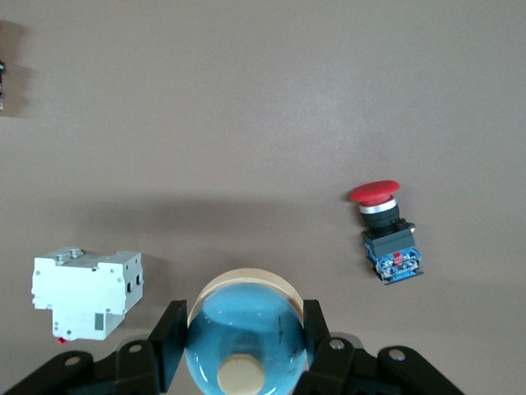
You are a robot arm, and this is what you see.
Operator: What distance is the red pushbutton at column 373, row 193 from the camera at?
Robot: 24.1 centimetres
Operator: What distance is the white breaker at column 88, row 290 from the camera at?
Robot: 25.4 centimetres
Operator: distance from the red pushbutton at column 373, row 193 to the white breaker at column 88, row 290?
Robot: 23.8 centimetres
